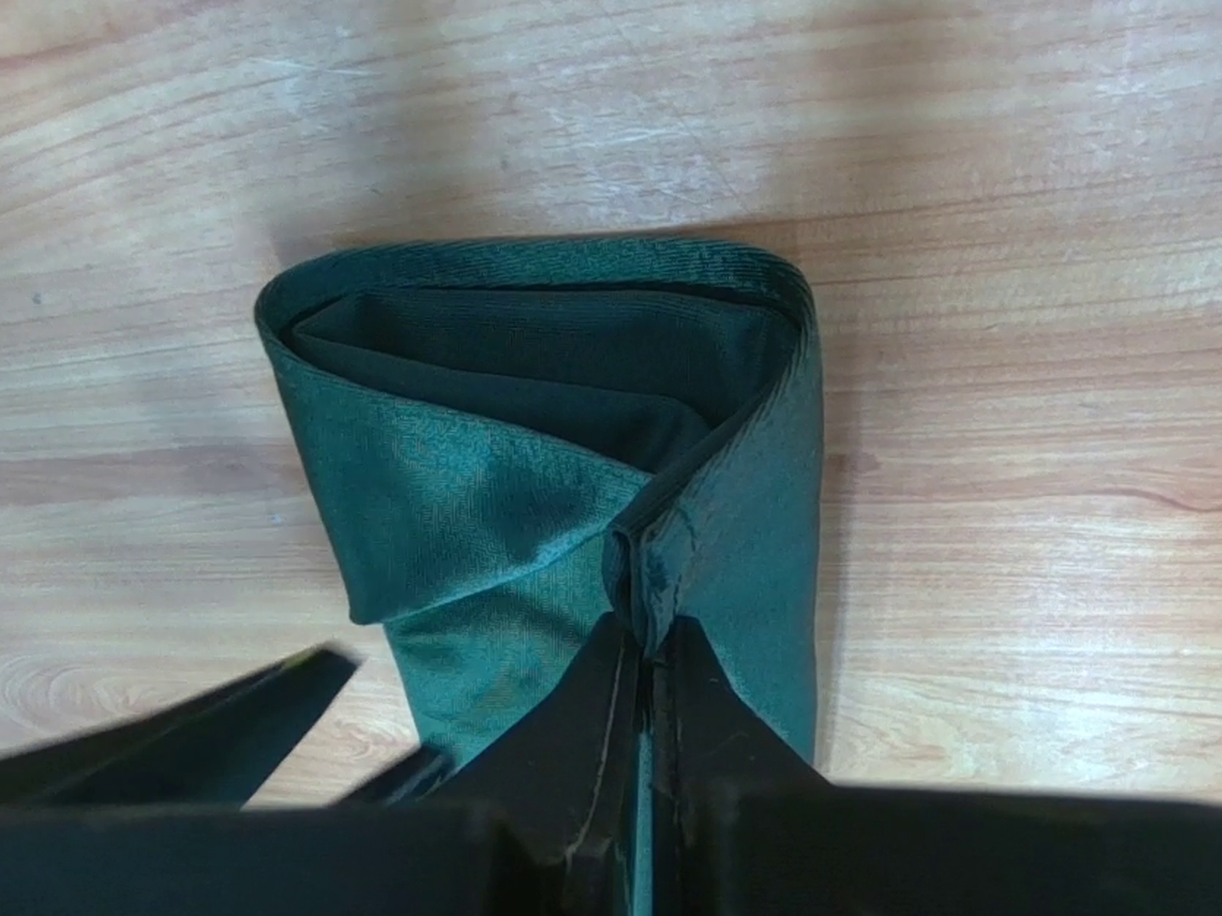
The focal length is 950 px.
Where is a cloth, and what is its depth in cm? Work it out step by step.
Position in the image: (555, 400)
Endpoints: (316, 502), (818, 496)
Apparent size = sqrt((818 - 316)**2 + (502 - 496)**2) = 502 px
Physical size ~ 9.7 cm
Depth = focal length * physical size / apparent size = 950 * 9.7 / 502 = 18.4 cm
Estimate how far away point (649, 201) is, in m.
0.15
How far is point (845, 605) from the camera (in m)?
0.20
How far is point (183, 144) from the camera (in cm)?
15.7
